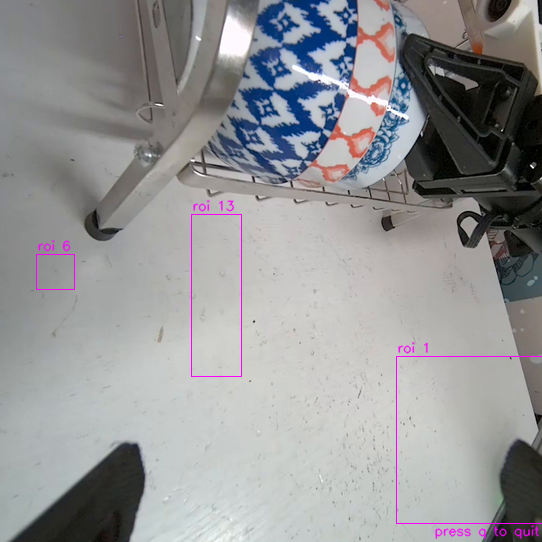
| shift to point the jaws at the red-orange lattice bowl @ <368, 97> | 0.025 meters right, 0.068 meters up |
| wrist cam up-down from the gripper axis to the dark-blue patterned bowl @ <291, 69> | 0.081 meters up |
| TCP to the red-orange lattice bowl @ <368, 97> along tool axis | 0.128 meters |
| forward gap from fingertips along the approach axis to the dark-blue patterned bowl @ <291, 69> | 0.099 meters |
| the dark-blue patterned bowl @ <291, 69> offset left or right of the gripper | 0.010 meters left |
